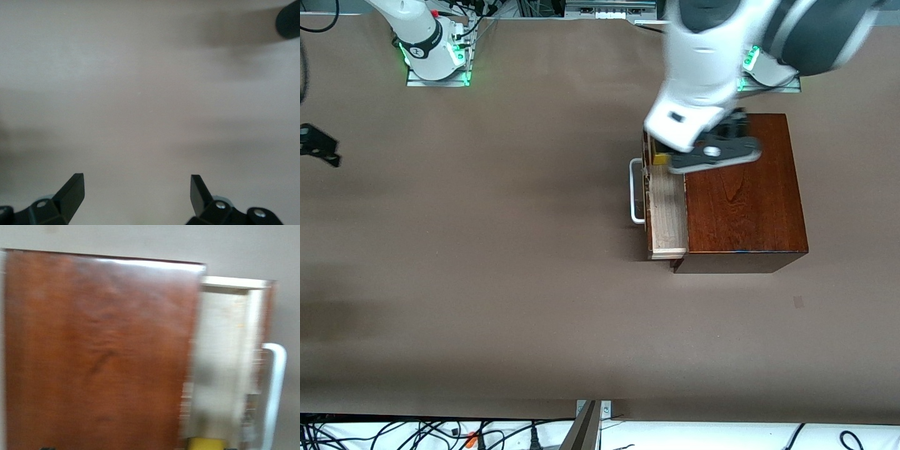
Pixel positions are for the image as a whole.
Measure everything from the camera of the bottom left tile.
**Does the spot at (19, 432) lie farther from the camera than the spot at (158, 307)? (yes/no)**
yes

**I'm trying to figure out if the spot at (25, 290) or the spot at (184, 230) is closer to the camera. Which? Answer in a sentence.**
That would be the spot at (25, 290).

**What's the distance to the spot at (216, 393) from the camera position? [cm] Tell me briefly.**
Roughly 41.1 cm from the viewpoint.

**I'd like the distance from the camera to the spot at (22, 321). [cm] Answer in a sentence.**
The camera is 37.9 cm from the spot at (22, 321).

**How far is the spot at (192, 404) from me, looking through this camera? [cm] Tell me briefly.**
42.1 cm or so.

**If you measured straight from the spot at (192, 404) to the spot at (25, 290) with a ruler, what would you get? [cm] Tell me briefly.**
Close to 28.1 cm.

**How far is the spot at (158, 307) away from the spot at (216, 393)? [cm] Tell me briefly.**
Somewhere around 16.5 cm.

